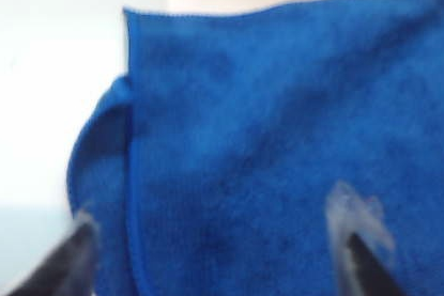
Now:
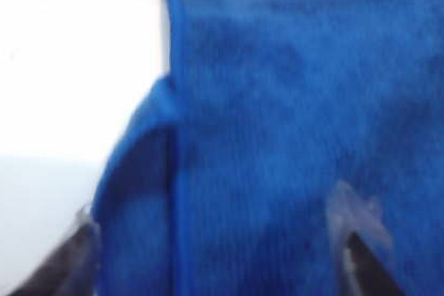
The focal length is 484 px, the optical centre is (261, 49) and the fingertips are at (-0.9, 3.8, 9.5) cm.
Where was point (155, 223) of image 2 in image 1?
[115, 172]
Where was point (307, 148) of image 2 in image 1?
[228, 121]
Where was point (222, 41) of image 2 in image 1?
[168, 51]
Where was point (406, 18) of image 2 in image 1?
[311, 31]
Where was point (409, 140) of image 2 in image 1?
[309, 118]
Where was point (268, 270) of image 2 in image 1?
[192, 199]
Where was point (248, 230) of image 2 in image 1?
[180, 174]
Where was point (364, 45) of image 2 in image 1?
[277, 51]
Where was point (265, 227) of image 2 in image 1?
[192, 171]
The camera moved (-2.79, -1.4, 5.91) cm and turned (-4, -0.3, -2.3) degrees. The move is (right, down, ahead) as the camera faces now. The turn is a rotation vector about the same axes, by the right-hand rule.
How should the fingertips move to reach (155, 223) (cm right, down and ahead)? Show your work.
In image 1: (115, 172)
Lens distortion: small
Corrected for the turn = (115, 172) rotated by (4, 0.3, 2.3) degrees = (116, 131)
Parallax in y = 131 - 223 = -92 px
Pixels from centre = 131 - 49 = 82 px
Depth = (focal length * move down - pixels from centre * move ahead) / parallax = (484 * (-1.4) - 82 * 5.91) / (-92) = (-677.6 - 484.62) / (-92) = -1162.22 / (-92) = 12.6 cm
Right of the camera = (x - centre x) * depth / focal length = (155 - 261) * 12.6 / 484 = -2.8 cm
Down from the camera = (y - centre y) * depth / focal length = (223 - 49) * 12.6 / 484 = 4.5 cm
From the fingertips = (right, down, depth) - fingertips = (-2.8, 4.5, 12.6) - (-0.9, 3.8, 9.5) = (-1.9, 0.7, 3.1) cm
Would closing now pinch that exact spot? no
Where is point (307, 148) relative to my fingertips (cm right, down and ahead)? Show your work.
In image 1: (228, 121)
Lens distortion: small
Corrected for the turn = (228, 121) rotated by (4, 0.3, 2.3) degrees = (229, 85)
Parallax in x = 229 - 307 = -78 px
Pixels from centre = 229 - 261 = -32 px
Depth = (focal length * move right - pixels from centre * move ahead) / parallax = (484 * (-2.79) - (-32) * 5.91) / (-78) = (-1350.36 - (-189.12)) / (-78) = -1161.24 / (-78) = 14.9 cm
Right of the camera = (x - centre x) * depth / focal length = (307 - 261) * 14.9 / 484 = 1.4 cm
Down from the camera = (y - centre y) * depth / focal length = (148 - 49) * 14.9 / 484 = 3.0 cm
From the fingertips = (right, down, depth) - fingertips = (1.4, 3.0, 14.9) - (-0.9, 3.8, 9.5) = (2.3, -0.8, 5.4) cm
Would closing now pinch that exact spot? no
